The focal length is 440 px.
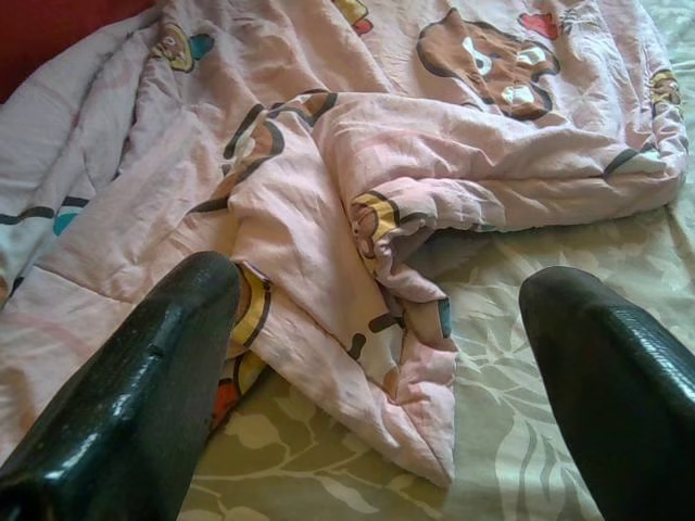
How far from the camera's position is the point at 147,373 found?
0.061 m

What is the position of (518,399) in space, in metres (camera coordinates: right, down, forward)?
(0.133, 0.109, 0.338)

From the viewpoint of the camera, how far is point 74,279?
35.6 centimetres

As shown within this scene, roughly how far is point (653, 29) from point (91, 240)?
2.496 ft

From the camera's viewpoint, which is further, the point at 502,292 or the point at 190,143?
the point at 190,143

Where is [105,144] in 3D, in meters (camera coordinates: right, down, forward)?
(-0.233, -0.111, 0.420)

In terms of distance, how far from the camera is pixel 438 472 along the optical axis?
29.6 centimetres

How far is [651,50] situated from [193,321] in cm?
73.1

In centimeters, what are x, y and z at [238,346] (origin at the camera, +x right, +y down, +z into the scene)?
(-7.5, 5.9, 30.0)

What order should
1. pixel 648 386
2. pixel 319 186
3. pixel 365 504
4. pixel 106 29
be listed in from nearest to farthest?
pixel 648 386 < pixel 365 504 < pixel 319 186 < pixel 106 29

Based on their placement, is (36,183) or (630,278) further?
(630,278)

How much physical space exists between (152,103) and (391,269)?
0.340m

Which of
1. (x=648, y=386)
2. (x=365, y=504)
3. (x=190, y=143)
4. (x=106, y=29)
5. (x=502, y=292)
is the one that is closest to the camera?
(x=648, y=386)

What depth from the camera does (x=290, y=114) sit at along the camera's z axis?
405 millimetres

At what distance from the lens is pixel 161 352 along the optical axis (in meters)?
0.064

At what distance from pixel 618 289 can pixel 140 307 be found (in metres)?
0.431

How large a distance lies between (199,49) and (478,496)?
57.3cm

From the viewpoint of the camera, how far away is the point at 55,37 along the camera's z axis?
46.6 centimetres

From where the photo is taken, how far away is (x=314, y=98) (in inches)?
17.30

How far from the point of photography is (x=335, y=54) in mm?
545

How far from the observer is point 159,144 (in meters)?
0.440

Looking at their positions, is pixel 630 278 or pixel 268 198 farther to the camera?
pixel 630 278

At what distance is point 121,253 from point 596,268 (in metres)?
0.432
